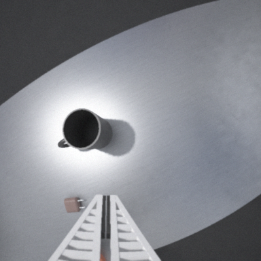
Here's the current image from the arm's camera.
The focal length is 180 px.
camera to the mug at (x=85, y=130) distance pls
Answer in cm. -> Close to 41.6 cm.
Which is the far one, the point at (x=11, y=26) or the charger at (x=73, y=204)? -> The point at (x=11, y=26) is further away.
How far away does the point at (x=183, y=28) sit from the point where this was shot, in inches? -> I'd estimate 16.6 in.
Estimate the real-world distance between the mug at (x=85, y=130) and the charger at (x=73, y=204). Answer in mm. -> Somewhere around 187 mm.
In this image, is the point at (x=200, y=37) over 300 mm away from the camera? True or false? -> True.
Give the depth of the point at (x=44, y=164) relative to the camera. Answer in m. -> I'd estimate 0.423 m.
